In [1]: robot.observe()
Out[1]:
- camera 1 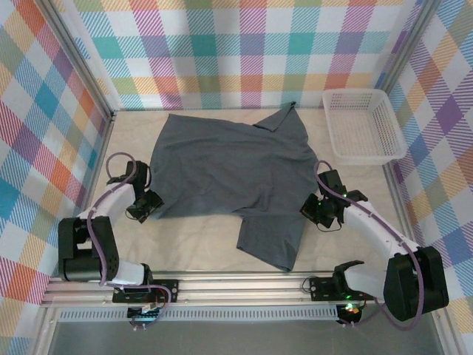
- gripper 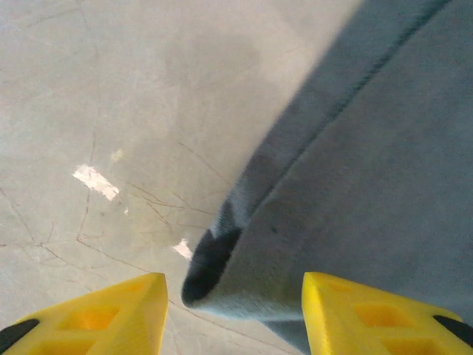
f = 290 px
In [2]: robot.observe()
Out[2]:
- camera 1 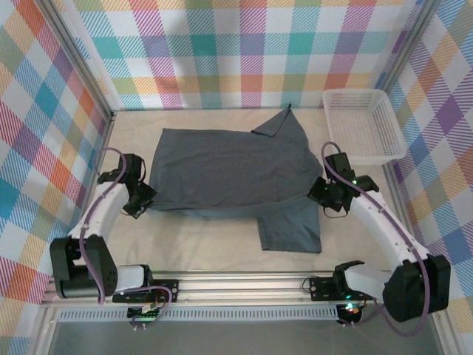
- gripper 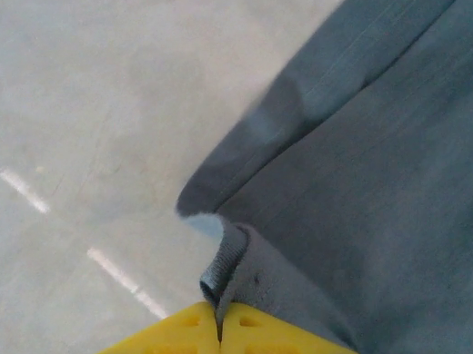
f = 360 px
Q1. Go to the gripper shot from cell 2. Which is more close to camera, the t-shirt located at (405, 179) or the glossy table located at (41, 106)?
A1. the glossy table

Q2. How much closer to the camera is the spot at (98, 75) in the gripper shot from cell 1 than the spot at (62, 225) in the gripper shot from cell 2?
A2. 2.6 inches

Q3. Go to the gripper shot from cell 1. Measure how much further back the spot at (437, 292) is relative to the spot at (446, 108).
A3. ~0.9 inches

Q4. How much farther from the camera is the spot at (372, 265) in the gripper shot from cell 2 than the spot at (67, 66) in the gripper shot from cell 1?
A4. 3.8 inches

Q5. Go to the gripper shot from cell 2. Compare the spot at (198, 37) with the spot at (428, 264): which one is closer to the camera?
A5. the spot at (198, 37)

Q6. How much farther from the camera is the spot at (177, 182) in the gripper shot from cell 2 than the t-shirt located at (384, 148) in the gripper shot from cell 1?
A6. 2.2 inches

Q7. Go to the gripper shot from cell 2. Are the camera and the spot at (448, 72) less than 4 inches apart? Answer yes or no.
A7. no

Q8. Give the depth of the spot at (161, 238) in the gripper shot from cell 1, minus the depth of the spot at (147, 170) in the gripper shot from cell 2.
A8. -1.9 inches

